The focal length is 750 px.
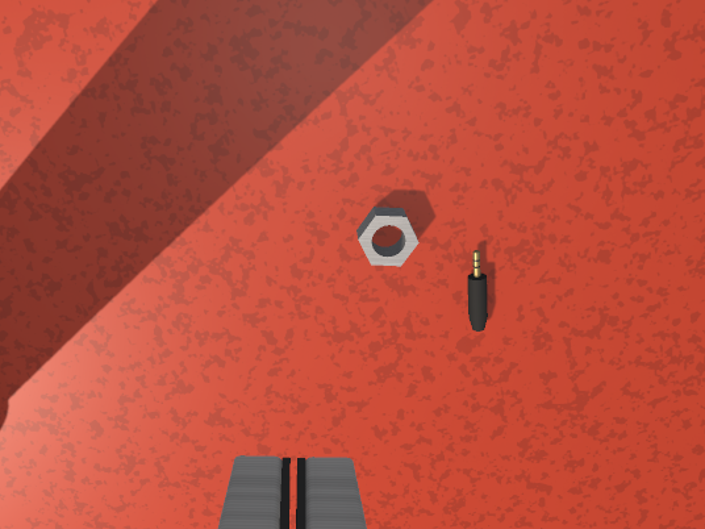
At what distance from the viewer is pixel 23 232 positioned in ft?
1.214

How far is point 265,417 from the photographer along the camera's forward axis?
1.379ft

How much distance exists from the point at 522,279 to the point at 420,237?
5.9cm

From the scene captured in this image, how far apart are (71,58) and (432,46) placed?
0.165 m

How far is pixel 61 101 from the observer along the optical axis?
0.347 meters

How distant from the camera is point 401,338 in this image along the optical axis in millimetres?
406

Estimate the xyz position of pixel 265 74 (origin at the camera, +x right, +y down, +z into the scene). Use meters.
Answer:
(-0.041, -0.088, 0.349)

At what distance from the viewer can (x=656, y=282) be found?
1.320 feet

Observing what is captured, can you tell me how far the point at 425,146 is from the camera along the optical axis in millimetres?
367

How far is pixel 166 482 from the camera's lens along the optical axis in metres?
0.434

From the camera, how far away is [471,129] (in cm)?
36.5

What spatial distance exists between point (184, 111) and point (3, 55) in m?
0.086

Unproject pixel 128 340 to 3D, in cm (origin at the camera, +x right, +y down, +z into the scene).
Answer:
(-12.0, 4.1, 39.7)

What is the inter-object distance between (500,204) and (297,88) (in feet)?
0.377
